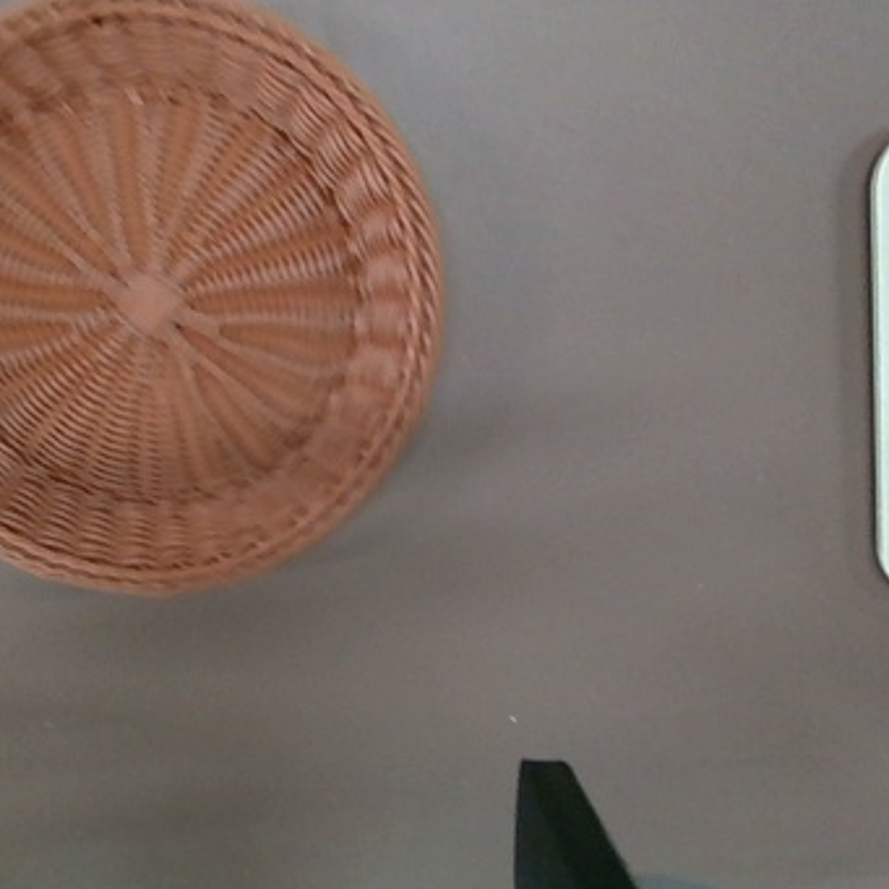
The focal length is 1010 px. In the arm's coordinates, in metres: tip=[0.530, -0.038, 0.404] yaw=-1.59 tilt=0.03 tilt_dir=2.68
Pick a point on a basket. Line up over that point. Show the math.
Basket: pixel (142, 282)
Spot straight below the gripper: (282, 413)
Gap right in the image ≈ -0.072 m
Gap up in the image ≈ 0.070 m
Image right, in the arm's axes = (cos(yaw), sin(yaw)) = (cos(-1.59), sin(-1.59)) = (-0.019, -1.000)
Image up, in the arm's axes = (-sin(yaw), cos(yaw)) = (1.000, -0.019)
Move = gap right × image right + gap up × image up = -0.072 × (-0.019, -1.000) + 0.070 × (1.000, -0.019) = (0.071, 0.071) m
Goal = tip + move = (0.530, -0.038) + (0.071, 0.071) = (0.601, 0.033) m
Distance to move = √(0.071² + 0.071²) = 0.100 m
Already lined up (within 0.02 m)? 0.100 ≥ 0.02, so no
